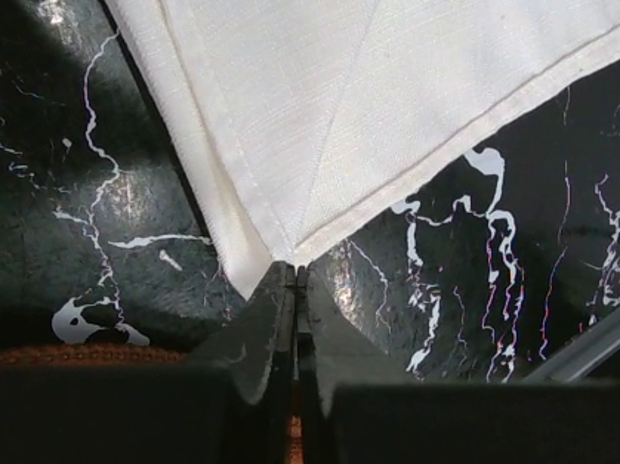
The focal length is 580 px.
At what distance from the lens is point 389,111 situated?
0.673ft

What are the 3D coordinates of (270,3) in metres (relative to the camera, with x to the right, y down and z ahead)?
(-0.011, -0.065, 0.161)

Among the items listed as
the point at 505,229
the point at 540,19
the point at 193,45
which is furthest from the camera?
the point at 505,229

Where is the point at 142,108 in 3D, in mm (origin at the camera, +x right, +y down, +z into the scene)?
(-47, -35, 161)

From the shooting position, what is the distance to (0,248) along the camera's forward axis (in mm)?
157

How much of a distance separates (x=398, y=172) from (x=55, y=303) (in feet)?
0.421

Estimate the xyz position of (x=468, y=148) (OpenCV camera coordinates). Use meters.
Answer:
(0.065, -0.035, 0.237)

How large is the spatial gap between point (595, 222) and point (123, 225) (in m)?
0.271

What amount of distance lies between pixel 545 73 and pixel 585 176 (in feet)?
0.282

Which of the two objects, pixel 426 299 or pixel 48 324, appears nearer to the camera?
pixel 48 324

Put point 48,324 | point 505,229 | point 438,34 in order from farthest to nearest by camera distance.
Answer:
point 505,229
point 438,34
point 48,324

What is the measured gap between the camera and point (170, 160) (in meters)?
0.172

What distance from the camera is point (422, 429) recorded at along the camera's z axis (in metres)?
0.033

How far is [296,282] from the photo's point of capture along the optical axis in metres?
0.130

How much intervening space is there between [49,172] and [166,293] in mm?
58

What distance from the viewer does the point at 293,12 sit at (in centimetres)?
16.6

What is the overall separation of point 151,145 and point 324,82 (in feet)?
0.191

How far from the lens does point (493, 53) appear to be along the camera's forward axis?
22.0cm

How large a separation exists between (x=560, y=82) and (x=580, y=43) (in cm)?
1.8

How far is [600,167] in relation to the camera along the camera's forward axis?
0.307 meters

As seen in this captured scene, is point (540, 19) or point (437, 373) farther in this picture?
point (437, 373)

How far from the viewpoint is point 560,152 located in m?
0.281
